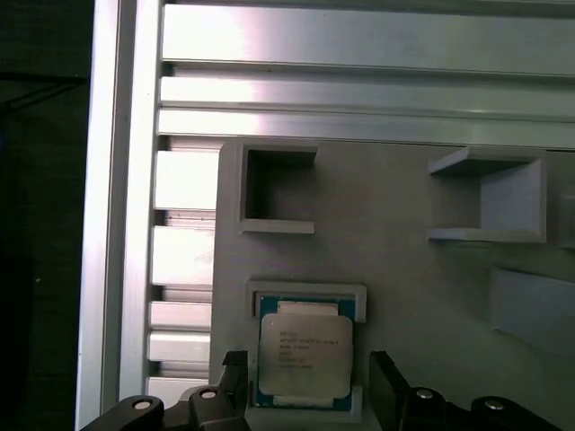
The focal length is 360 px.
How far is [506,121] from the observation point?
189mm

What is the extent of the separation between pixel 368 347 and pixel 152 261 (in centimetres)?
12.1

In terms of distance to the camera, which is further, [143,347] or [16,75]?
[16,75]

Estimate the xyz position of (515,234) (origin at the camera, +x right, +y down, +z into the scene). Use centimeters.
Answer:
(9.3, 0.6, 14.2)

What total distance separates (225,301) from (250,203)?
57 millimetres

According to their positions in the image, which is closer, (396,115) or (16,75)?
(396,115)

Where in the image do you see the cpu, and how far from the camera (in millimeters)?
(305, 364), 165 millimeters

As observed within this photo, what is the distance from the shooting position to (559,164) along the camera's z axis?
0.18 m

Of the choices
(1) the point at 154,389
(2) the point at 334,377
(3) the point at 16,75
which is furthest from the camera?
(3) the point at 16,75

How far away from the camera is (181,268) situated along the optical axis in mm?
189

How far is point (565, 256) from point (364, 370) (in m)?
0.12

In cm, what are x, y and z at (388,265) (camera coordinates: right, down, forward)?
(5.2, 2.4, 18.1)

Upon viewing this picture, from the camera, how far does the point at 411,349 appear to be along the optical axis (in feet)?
0.59

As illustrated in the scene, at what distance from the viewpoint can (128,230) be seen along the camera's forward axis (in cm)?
18.9

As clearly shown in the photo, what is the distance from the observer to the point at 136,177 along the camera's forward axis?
189 millimetres

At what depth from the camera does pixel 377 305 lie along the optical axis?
0.593ft

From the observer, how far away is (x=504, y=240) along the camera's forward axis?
0.14 meters

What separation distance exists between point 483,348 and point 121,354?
189 millimetres
